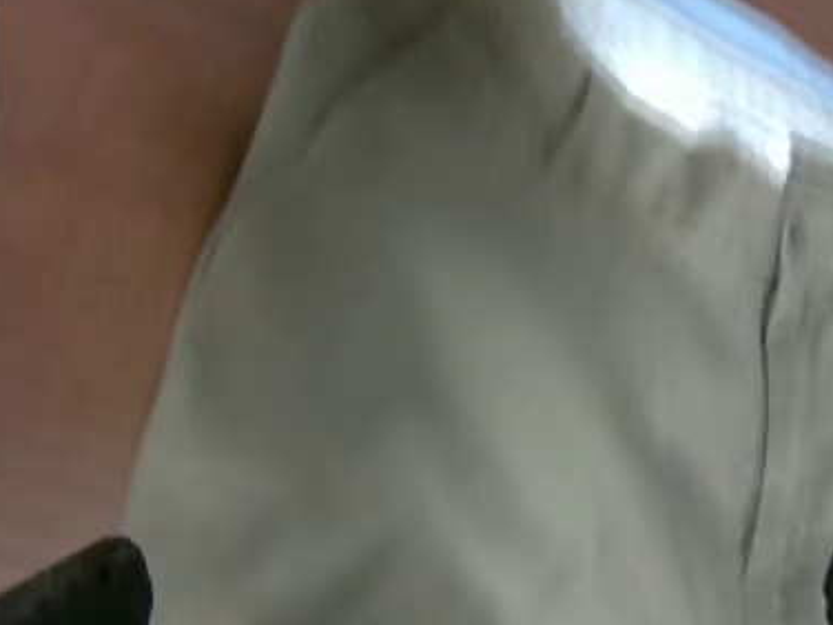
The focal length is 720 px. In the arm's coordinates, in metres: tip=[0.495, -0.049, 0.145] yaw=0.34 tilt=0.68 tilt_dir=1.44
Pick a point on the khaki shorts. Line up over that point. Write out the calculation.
Khaki shorts: at (577, 369)
Where the gripper would land: (326, 480)
Offset right in the image ≈ 0.091 m
Offset up in the image ≈ 0.040 m
Image right, in the arm's axes = (cos(yaw), sin(yaw)) = (cos(0.34), sin(0.34)) = (0.943, 0.333)
Image up, in the arm's axes = (-sin(yaw), cos(yaw)) = (-0.333, 0.943)
Move = offset right * image right + offset up * image up = 0.091 * (0.943, 0.333) + 0.040 * (-0.333, 0.943) = (0.072, 0.068) m
New position = tip + move = (0.495, -0.049) + (0.072, 0.068) = (0.567, 0.019) m
Distance to move = sqrt(0.072^2 + 0.068^2) = 0.099 m
Already lined up (within 0.02 m)? 0.099 >= 0.02, so no
